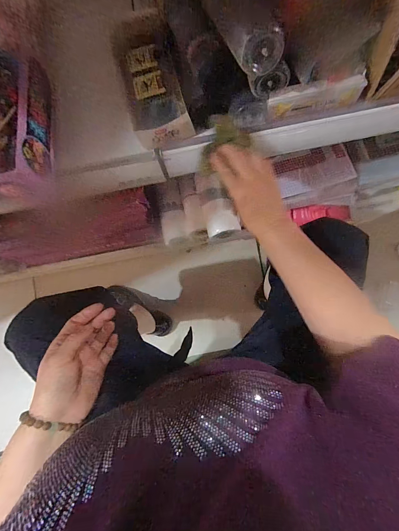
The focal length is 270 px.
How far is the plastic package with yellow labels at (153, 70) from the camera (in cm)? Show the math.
Opposite edges: (131, 13), (167, 143)
Actual span ~ 19.5 cm
Span in pixels = sqrt((167 - 131)**2 + (143 - 13)**2) = 135 px
Distance = focal length * actual span / span in pixels = 270 * 19.5 / 135 = 39.0 cm
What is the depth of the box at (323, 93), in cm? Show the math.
Opposite edges: (266, 104), (367, 85)
Actual span ~ 14.0 cm
Span in pixels = sqrt((367 - 266)**2 + (104 - 85)**2) = 103 px
Distance = focal length * actual span / span in pixels = 270 * 14.0 / 103 = 36.7 cm
